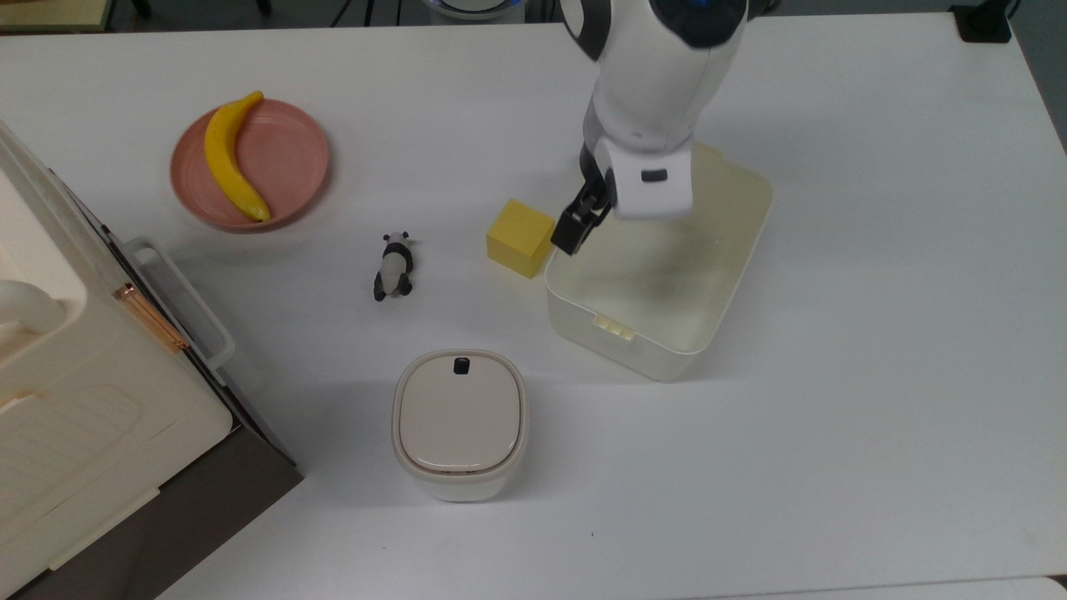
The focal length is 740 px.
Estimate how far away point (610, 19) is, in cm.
52.7
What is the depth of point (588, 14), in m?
0.54
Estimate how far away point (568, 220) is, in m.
0.69
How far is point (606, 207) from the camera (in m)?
0.72
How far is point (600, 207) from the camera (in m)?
0.70
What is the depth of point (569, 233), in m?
0.71
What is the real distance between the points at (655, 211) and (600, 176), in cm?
8.2
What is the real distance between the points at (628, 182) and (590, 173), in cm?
8.2
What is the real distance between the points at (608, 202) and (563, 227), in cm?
5.2
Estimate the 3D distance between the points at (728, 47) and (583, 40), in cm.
12.1
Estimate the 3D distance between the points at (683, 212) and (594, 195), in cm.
11.1
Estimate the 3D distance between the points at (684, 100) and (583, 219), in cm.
18.8
